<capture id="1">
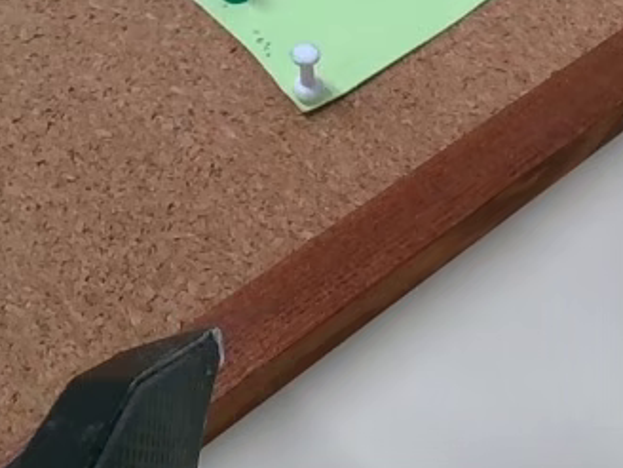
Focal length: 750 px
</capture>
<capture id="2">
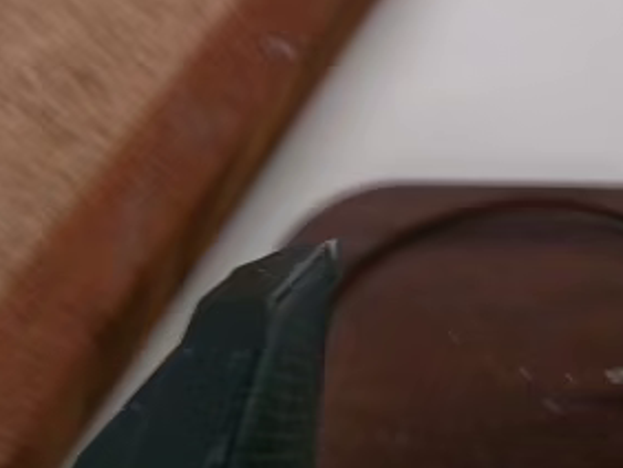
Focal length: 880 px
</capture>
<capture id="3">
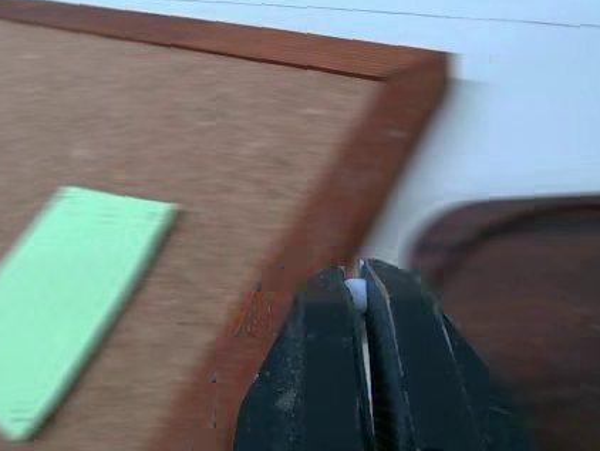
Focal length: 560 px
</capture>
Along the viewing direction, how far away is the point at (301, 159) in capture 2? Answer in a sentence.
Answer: It's roughly 178 millimetres from the lens.
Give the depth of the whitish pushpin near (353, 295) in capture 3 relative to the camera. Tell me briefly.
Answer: 91 millimetres.
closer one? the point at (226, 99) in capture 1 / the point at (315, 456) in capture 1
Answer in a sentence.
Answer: That's the point at (315, 456) in capture 1.
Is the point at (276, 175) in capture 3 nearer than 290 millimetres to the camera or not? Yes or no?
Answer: Yes.
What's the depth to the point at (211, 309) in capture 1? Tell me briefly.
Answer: Maybe 159 millimetres.
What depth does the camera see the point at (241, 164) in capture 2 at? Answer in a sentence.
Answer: That's 160 millimetres.
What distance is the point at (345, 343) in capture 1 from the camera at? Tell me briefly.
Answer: 167 millimetres from the camera.
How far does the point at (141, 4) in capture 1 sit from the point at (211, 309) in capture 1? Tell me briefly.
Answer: roughly 96 millimetres
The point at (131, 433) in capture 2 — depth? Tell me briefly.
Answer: Maybe 71 millimetres.
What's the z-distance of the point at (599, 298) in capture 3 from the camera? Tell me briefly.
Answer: Estimated at 133 millimetres.
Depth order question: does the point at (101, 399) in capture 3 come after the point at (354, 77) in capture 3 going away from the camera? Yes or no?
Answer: No.
